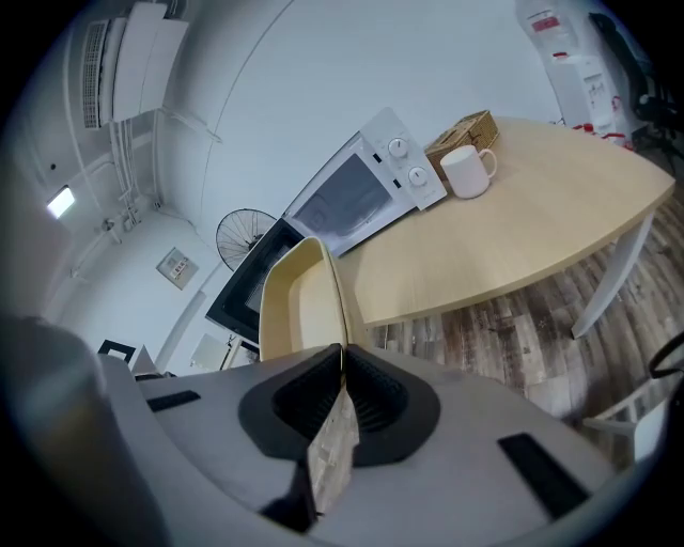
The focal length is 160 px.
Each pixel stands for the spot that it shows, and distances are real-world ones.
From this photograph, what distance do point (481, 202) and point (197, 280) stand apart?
333.7 cm

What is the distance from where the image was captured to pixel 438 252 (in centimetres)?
30.7

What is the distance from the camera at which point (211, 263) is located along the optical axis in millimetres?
2394

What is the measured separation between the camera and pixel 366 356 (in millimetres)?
88

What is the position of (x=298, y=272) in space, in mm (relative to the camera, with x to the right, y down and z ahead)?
(-64, 3, 227)

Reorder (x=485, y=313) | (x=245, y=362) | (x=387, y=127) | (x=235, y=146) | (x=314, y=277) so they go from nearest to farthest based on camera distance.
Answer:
(x=314, y=277), (x=387, y=127), (x=485, y=313), (x=235, y=146), (x=245, y=362)

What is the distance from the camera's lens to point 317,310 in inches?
7.49

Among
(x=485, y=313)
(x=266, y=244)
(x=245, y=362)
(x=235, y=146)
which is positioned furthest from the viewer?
(x=245, y=362)

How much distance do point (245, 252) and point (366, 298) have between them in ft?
4.940

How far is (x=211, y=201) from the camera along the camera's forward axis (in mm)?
1692

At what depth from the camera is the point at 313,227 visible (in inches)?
22.81

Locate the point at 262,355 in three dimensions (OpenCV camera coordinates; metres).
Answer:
(-0.098, 0.103, 0.173)

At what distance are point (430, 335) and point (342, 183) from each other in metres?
1.017

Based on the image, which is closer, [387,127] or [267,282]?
[267,282]

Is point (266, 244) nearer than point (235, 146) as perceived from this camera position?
Yes

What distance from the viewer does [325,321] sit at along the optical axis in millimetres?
178

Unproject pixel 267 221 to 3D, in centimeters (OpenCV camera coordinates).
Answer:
(-62.6, -40.9, 124.4)

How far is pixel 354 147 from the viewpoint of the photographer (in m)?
0.348

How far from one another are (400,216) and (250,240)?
1.394 m

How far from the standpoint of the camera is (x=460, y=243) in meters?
0.276

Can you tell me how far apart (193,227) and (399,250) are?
3.396 m

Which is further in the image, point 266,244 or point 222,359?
point 222,359

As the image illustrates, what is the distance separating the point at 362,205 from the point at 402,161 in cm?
19.6
